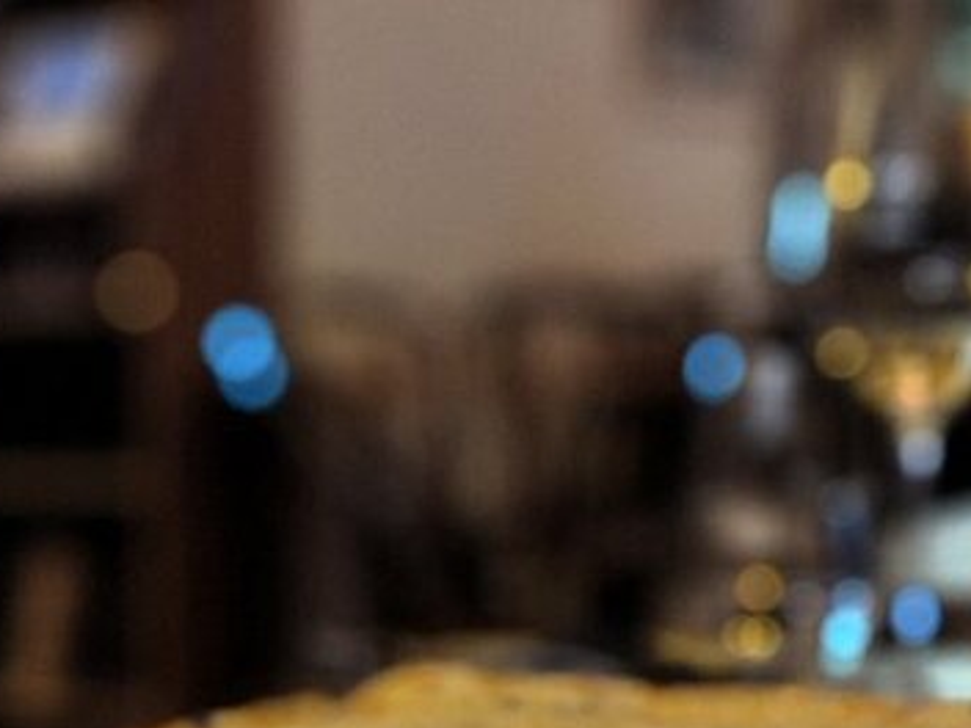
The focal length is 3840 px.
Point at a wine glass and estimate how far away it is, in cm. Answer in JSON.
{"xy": [914, 392], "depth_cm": 125.1}
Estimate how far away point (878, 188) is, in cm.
127.7
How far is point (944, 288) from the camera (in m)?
1.212
